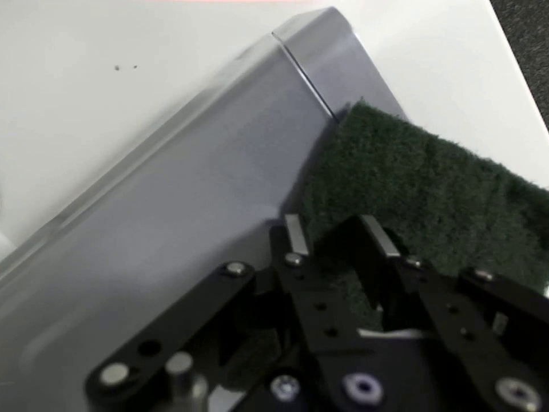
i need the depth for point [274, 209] 17.0cm.
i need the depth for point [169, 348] 8.5cm.
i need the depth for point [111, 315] 19.2cm.
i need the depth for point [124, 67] 38.1cm.
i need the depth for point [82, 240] 17.8cm.
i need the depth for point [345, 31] 14.8cm.
